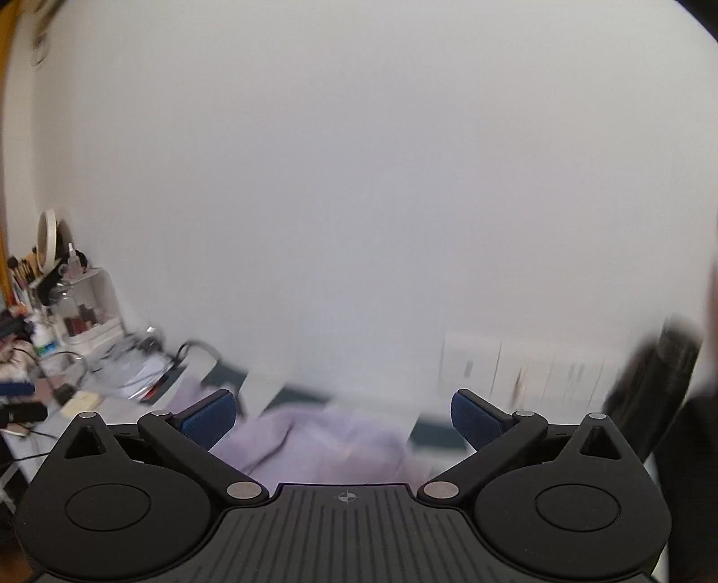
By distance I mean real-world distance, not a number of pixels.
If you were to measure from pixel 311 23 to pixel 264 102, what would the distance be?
0.487ft

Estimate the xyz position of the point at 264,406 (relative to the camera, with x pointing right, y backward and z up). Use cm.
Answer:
(-14.9, -60.6, -18.6)

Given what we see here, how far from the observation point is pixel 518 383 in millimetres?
456

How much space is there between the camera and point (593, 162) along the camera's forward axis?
0.301 m

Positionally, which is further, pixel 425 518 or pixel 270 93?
pixel 270 93

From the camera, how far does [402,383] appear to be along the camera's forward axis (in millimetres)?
548

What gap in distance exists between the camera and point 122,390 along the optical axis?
0.654m

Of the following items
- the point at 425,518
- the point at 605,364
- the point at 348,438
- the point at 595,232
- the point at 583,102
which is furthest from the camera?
the point at 348,438

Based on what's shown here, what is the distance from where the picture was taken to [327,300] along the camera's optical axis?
21.43 inches

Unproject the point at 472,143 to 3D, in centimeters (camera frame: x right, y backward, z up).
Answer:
(15.9, -36.2, 20.4)

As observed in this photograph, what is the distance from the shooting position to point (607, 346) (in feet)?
1.226

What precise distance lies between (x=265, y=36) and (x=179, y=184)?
1.076 ft

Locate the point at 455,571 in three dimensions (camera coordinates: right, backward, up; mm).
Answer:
(16, -36, -38)

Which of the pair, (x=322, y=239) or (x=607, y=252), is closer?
(x=607, y=252)

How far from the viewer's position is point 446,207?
0.411m

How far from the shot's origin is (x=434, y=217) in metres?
0.423

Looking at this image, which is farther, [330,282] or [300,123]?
[330,282]

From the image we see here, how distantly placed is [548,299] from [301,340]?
1.355 feet

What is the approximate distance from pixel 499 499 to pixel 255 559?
0.043 m

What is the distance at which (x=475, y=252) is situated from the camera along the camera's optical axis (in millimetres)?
418

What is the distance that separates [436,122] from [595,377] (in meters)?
0.427

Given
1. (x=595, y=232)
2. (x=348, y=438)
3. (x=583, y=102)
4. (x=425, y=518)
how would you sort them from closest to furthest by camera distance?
1. (x=425, y=518)
2. (x=583, y=102)
3. (x=595, y=232)
4. (x=348, y=438)
